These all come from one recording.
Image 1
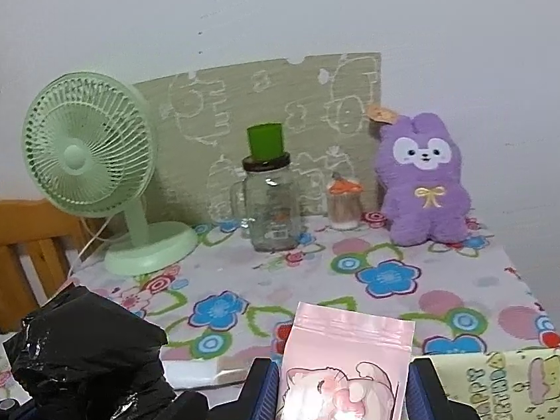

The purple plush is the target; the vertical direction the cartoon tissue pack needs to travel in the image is up.
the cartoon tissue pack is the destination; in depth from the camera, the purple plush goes closer
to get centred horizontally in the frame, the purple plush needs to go left.
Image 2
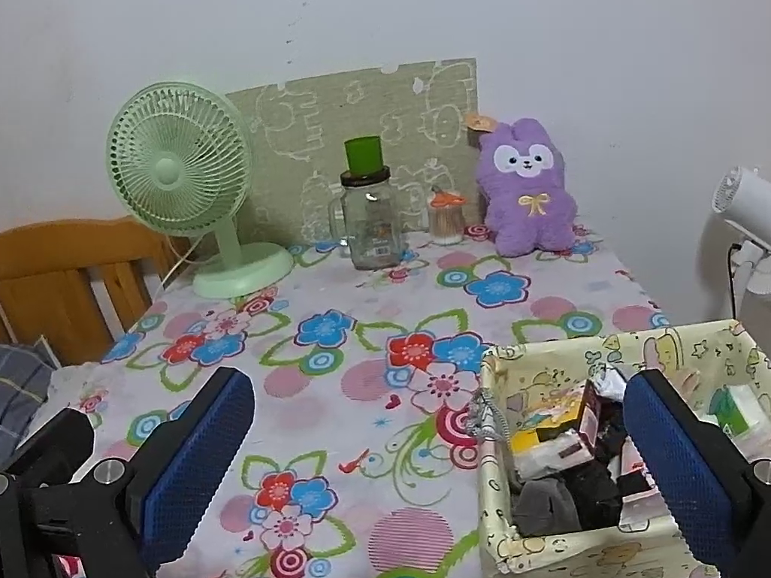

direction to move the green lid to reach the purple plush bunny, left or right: right
